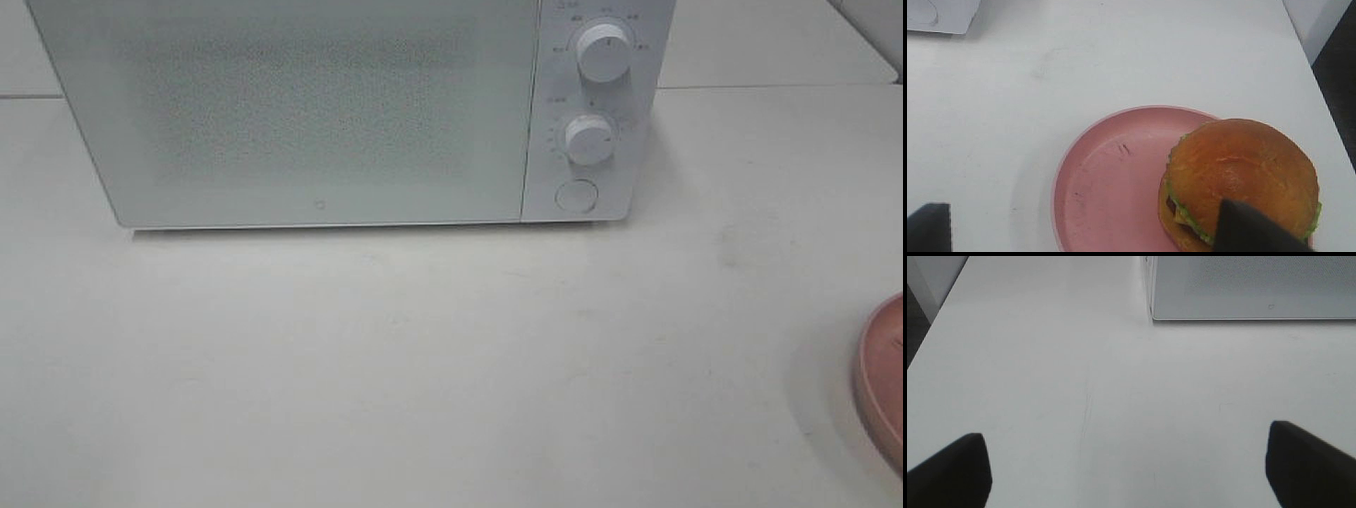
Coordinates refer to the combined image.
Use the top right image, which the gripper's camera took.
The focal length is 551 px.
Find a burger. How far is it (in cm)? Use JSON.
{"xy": [1240, 165], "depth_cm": 27.8}
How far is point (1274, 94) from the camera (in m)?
0.44
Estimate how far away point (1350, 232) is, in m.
0.36
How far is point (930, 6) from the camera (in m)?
0.43
